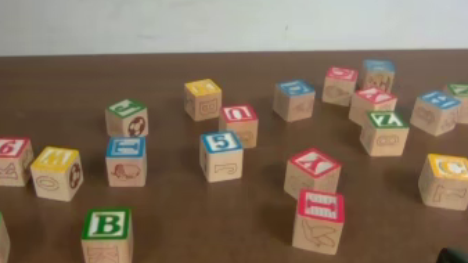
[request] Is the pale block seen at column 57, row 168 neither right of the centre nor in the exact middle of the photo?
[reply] Yes
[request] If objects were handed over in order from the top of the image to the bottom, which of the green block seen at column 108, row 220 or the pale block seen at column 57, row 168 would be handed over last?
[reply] The green block
